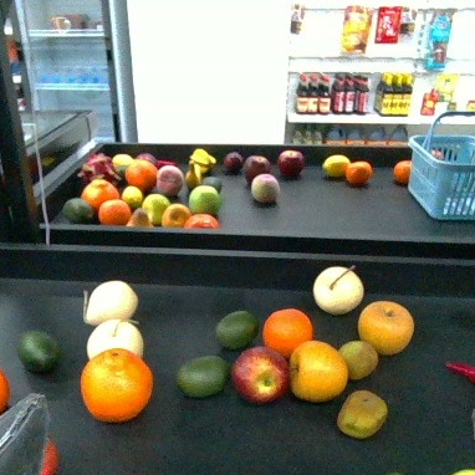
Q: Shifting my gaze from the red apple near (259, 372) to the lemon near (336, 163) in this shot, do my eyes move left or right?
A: right
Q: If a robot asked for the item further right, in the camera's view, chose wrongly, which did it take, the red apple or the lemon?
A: the red apple
